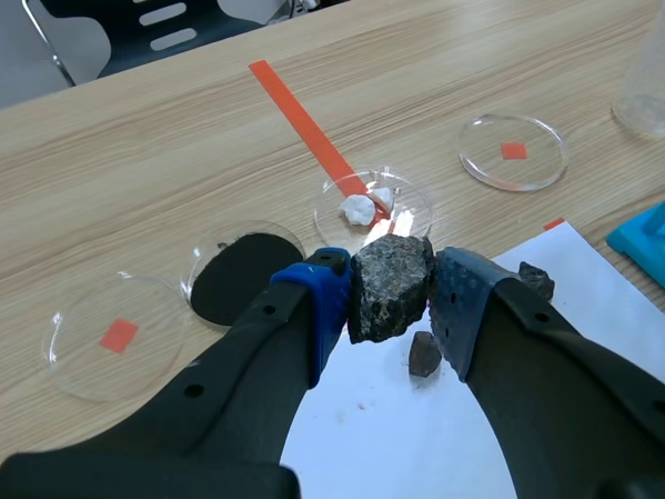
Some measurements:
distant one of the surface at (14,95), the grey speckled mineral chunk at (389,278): The surface at (14,95)
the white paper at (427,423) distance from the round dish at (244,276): 15 cm
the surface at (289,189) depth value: 35 cm
